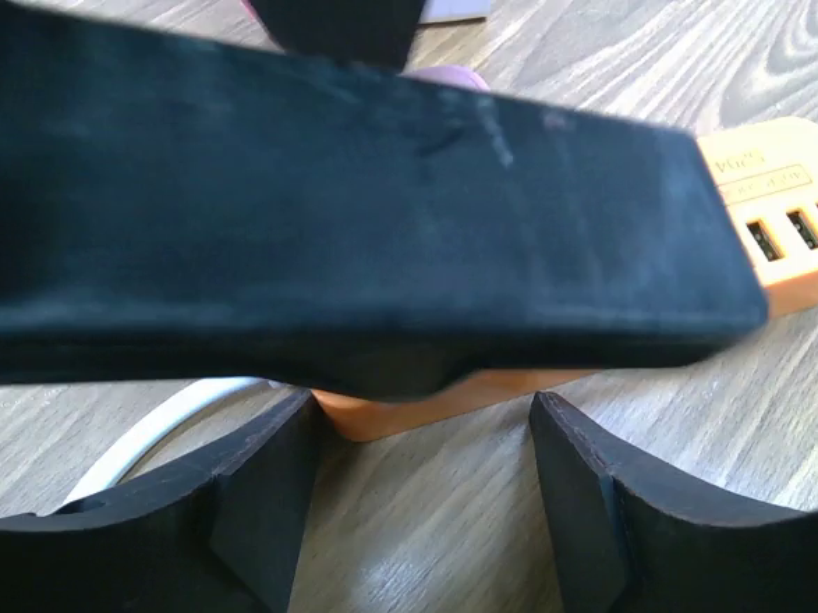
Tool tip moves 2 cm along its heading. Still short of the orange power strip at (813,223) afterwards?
Yes
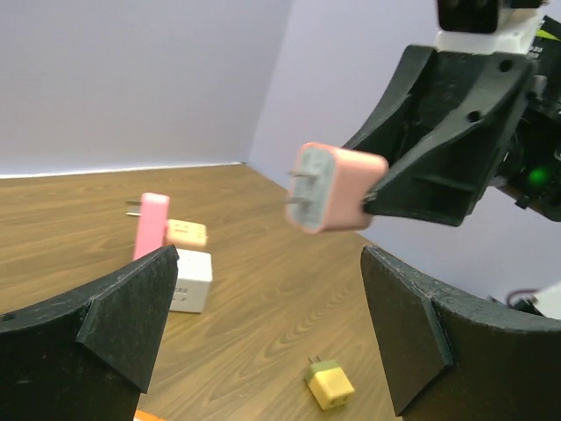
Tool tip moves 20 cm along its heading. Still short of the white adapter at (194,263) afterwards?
No
